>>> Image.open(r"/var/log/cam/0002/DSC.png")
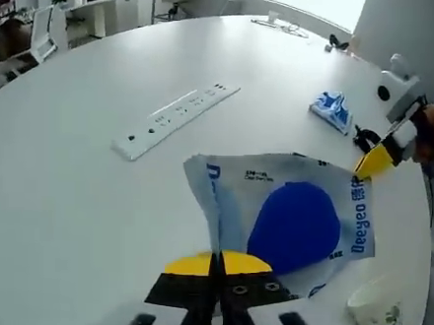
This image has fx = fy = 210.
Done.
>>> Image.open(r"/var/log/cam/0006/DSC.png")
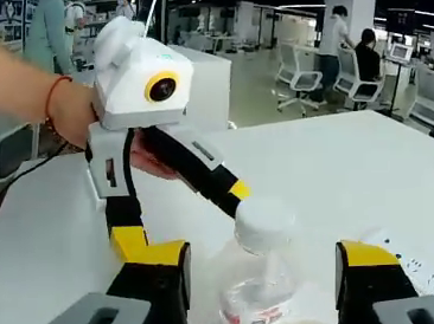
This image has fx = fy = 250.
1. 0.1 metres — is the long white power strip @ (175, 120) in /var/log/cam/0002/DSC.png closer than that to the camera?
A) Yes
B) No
B
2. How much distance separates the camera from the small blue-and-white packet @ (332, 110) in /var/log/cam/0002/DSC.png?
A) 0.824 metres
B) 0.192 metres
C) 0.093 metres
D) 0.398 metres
D
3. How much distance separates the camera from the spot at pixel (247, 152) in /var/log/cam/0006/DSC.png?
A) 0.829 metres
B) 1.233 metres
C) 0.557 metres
C
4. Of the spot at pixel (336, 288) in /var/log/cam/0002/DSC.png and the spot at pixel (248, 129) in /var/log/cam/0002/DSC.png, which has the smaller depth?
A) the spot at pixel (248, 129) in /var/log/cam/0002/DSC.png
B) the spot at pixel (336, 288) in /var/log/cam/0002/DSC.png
B
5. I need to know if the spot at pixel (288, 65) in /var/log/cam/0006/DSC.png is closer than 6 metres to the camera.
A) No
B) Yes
B
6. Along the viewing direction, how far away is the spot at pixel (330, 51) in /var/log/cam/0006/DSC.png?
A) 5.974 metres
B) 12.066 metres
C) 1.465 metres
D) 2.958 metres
D
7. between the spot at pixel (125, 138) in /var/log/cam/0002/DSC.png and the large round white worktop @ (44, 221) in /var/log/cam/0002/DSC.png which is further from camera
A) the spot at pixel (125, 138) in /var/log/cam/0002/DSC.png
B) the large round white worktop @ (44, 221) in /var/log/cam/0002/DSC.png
A
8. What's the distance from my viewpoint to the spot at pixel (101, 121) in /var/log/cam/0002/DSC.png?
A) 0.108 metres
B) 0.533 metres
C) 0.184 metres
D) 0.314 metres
D
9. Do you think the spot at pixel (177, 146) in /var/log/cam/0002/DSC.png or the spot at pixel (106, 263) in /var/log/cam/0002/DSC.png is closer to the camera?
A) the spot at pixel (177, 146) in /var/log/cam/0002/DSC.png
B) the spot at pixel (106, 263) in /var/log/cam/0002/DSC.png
B
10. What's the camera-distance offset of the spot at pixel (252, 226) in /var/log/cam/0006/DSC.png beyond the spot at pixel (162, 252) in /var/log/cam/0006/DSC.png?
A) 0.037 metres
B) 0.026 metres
B
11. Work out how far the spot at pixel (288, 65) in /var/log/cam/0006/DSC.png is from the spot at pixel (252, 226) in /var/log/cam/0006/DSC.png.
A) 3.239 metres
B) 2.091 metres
A
